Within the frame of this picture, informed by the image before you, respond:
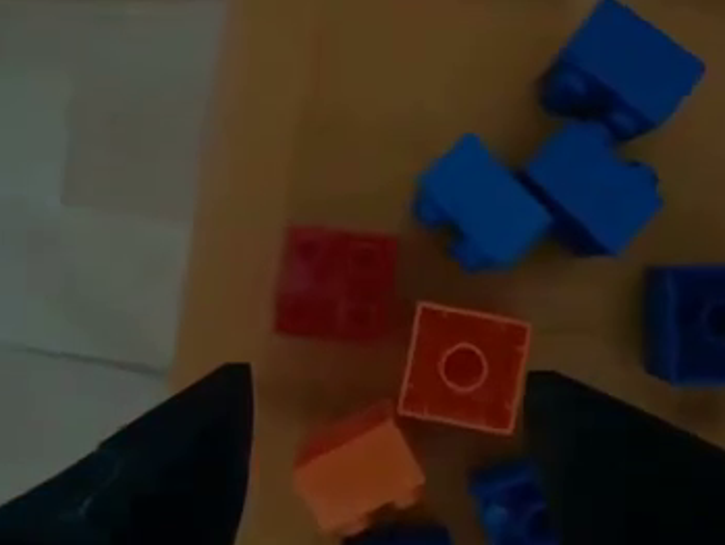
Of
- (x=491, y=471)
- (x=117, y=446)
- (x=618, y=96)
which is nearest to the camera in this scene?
(x=117, y=446)

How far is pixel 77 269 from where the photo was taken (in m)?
0.21

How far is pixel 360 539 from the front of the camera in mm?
199

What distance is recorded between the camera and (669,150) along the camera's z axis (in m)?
0.21

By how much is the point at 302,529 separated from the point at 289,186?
0.356 feet

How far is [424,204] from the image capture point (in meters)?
0.18

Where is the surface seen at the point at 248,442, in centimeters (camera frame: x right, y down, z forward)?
(-1.7, 2.6, 10.1)

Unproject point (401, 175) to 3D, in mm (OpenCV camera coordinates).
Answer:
(12, -30, 210)

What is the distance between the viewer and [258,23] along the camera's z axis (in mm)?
211

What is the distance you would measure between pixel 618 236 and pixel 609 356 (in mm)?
49

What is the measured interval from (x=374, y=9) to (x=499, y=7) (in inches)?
1.50

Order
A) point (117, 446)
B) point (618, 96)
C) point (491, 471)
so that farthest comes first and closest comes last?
point (491, 471) → point (618, 96) → point (117, 446)

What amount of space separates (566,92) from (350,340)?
90 mm

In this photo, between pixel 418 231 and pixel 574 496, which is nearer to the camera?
pixel 574 496

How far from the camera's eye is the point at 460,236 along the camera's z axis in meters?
0.18

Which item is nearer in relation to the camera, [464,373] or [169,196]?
[464,373]

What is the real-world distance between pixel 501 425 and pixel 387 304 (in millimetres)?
46

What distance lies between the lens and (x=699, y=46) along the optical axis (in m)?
0.21

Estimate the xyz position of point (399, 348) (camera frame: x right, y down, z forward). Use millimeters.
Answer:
(11, 24, 211)

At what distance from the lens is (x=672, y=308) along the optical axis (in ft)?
0.61

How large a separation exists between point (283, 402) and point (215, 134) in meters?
0.09

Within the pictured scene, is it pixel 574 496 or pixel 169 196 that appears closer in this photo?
pixel 574 496

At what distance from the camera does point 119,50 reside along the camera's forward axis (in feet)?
0.70
